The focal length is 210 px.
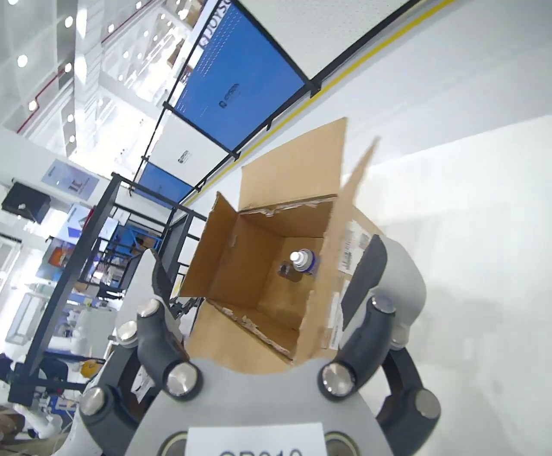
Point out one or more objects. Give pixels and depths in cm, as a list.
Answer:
- can [301, 261]: 43.1 cm
- box [224, 254]: 51.7 cm

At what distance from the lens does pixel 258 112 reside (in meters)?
2.431

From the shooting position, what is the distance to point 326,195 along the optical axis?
318mm

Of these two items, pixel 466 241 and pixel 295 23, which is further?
pixel 295 23

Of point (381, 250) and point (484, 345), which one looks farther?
point (484, 345)

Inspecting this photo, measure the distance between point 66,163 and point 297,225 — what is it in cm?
394.1

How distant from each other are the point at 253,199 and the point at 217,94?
2337 millimetres

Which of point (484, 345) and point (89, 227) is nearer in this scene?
point (484, 345)

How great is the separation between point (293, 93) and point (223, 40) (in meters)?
0.832

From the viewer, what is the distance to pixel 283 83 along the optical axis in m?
2.101

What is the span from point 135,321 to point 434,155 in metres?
0.488

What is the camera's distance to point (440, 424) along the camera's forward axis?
22.4cm

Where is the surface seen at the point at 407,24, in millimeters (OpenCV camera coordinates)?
(1119, -1596, 1460)

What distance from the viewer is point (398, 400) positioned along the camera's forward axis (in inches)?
2.58

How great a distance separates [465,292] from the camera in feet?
0.858

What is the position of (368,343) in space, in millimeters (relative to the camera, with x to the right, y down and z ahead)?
(32, 37, 63)

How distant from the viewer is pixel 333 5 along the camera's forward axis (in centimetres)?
150.7

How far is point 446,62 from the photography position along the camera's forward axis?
1093mm
